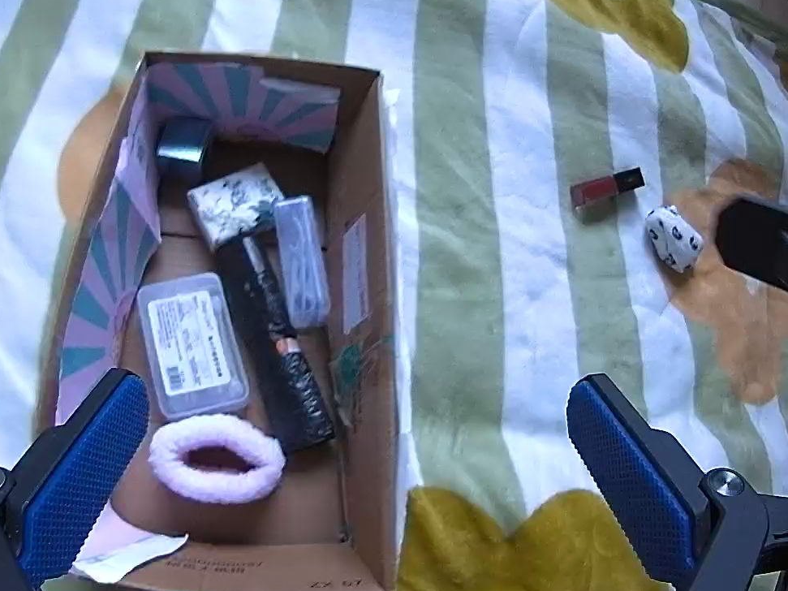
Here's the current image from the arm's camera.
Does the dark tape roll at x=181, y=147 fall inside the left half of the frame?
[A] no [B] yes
B
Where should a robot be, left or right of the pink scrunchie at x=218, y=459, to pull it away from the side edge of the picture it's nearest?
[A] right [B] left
A
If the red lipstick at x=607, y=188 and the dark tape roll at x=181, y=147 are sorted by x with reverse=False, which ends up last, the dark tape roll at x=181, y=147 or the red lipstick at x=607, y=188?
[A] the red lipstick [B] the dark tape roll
A
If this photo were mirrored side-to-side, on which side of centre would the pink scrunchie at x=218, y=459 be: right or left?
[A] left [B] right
B
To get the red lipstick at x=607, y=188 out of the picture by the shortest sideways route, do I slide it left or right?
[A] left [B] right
B
